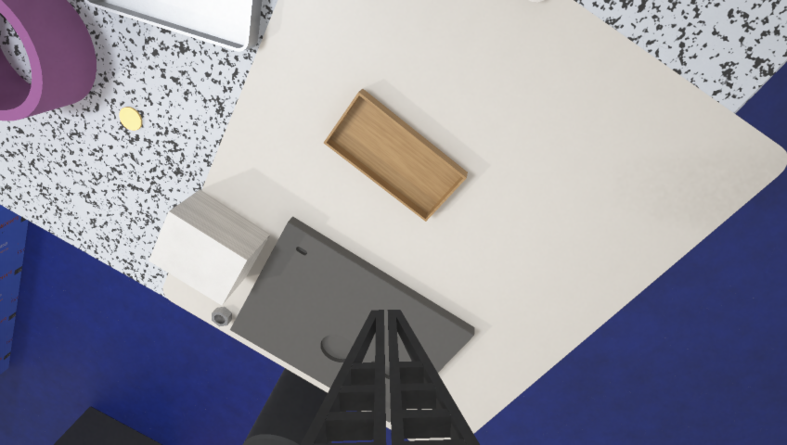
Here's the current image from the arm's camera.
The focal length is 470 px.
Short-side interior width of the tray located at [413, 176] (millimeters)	42
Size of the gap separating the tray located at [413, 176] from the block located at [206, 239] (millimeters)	103
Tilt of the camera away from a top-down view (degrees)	30
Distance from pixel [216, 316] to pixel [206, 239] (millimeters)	119
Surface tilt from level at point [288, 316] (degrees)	0
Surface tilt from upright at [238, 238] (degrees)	0
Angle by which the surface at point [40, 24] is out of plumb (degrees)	0
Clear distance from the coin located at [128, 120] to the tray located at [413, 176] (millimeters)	151
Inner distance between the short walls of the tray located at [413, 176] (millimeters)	90
